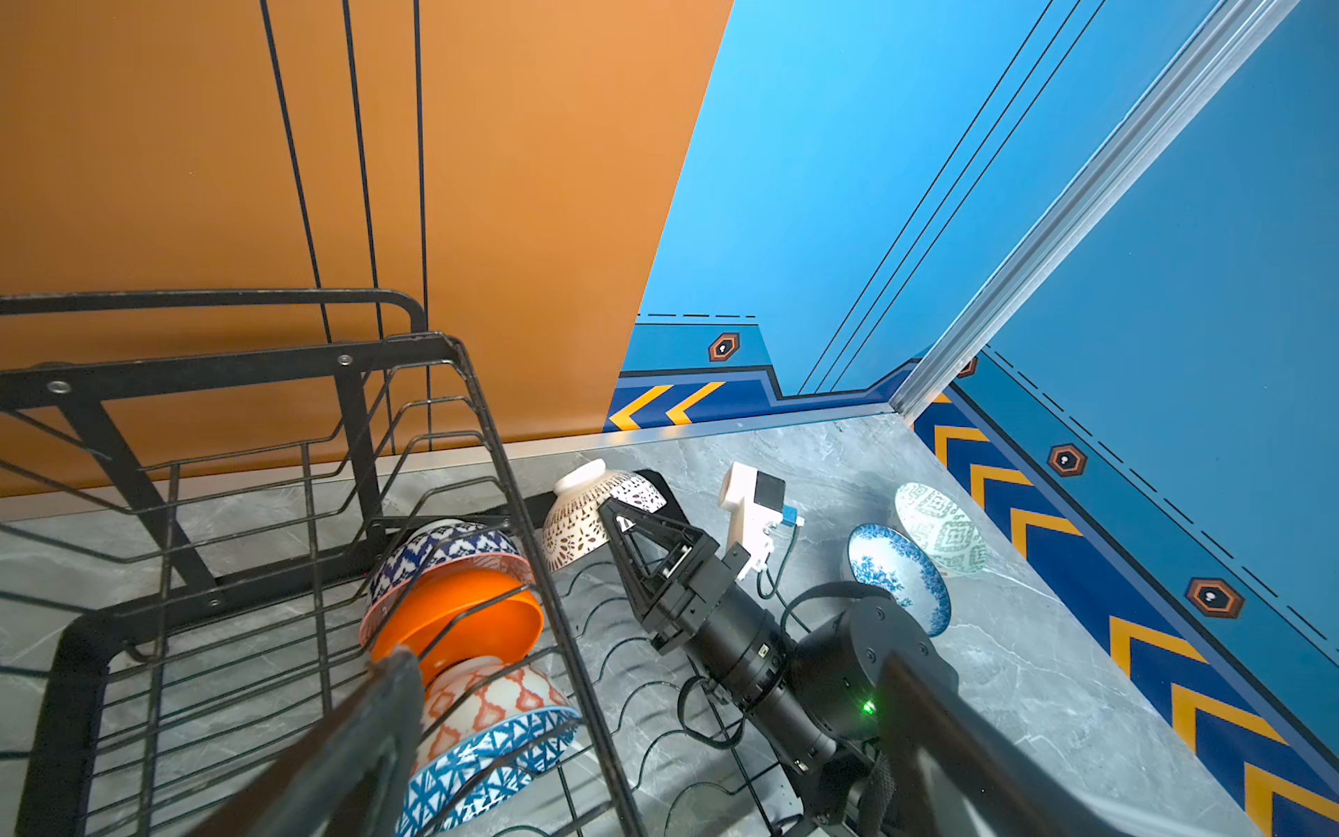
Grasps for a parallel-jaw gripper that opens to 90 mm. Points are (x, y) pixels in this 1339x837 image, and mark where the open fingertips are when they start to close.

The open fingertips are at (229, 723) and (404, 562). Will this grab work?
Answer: No

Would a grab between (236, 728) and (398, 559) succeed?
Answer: No

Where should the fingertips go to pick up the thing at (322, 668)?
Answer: [[279, 649], [373, 616]]

